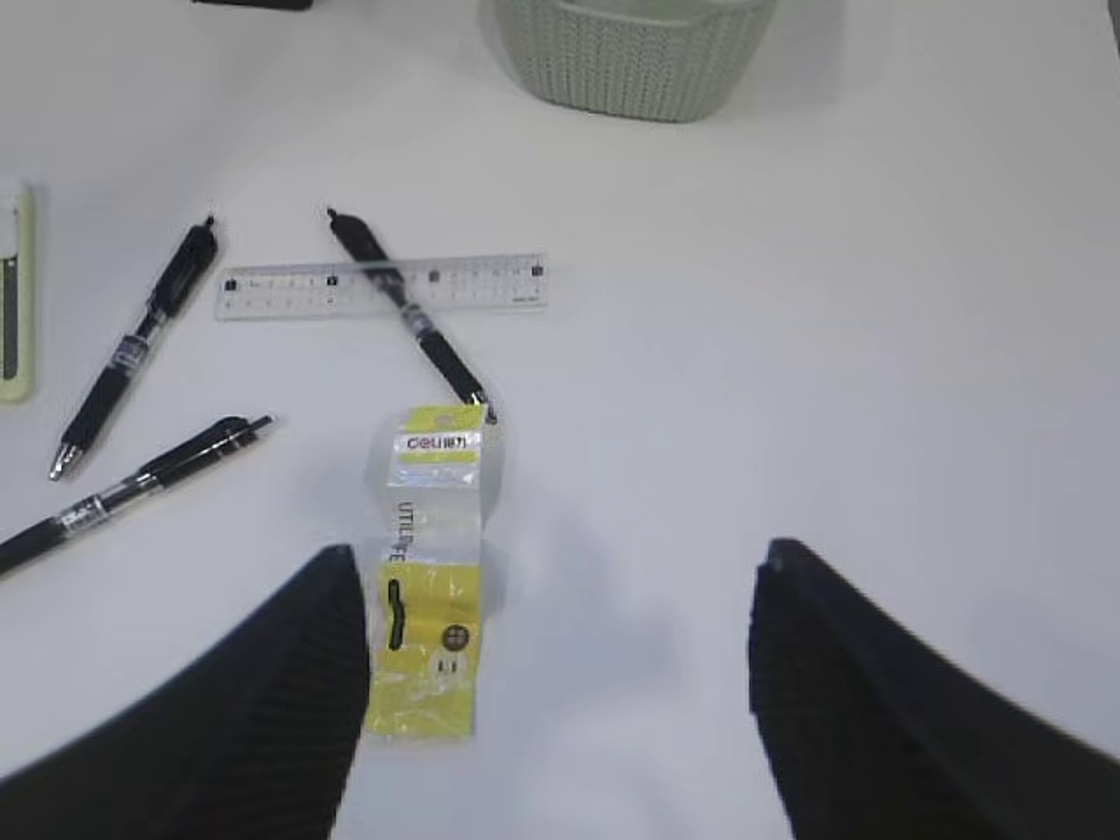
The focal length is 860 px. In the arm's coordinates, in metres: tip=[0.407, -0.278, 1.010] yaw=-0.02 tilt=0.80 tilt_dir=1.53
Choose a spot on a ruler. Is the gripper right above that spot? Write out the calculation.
Ruler: pixel (258, 293)
Spot straight below the gripper: (533, 670)
Offset right in the picture ~ -0.133 m
Offset up in the picture ~ 0.178 m
Picture right, in the arm's axes = (cos(yaw), sin(yaw)) = (cos(-0.02), sin(-0.02)) = (1.000, -0.020)
Picture up, in the arm's axes = (-sin(yaw), cos(yaw)) = (0.020, 1.000)
Move = offset right * picture right + offset up * picture up = -0.133 * (1.000, -0.020) + 0.178 * (0.020, 1.000) = (-0.129, 0.181) m
Target = tip + move = (0.407, -0.278) + (-0.129, 0.181) = (0.278, -0.097) m
Length of the move = sqrt((-0.129)**2 + 0.181**2) = 0.222 m
Lined up (within 0.02 m)? 0.222 >= 0.02, so no
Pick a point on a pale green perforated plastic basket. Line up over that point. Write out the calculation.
Pale green perforated plastic basket: pixel (643, 60)
Spot straight below the gripper: (533, 670)
Offset right in the picture ~ 0.056 m
Offset up in the picture ~ 0.289 m
Picture right, in the arm's axes = (cos(yaw), sin(yaw)) = (cos(-0.02), sin(-0.02)) = (1.000, -0.020)
Picture up, in the arm's axes = (-sin(yaw), cos(yaw)) = (0.020, 1.000)
Move = offset right * picture right + offset up * picture up = 0.056 * (1.000, -0.020) + 0.289 * (0.020, 1.000) = (0.062, 0.288) m
Target = tip + move = (0.407, -0.278) + (0.062, 0.288) = (0.469, 0.010) m
Length of the move = sqrt(0.062**2 + 0.288**2) = 0.295 m
Lined up before the move (within 0.02 m)? 0.295 >= 0.02, so no
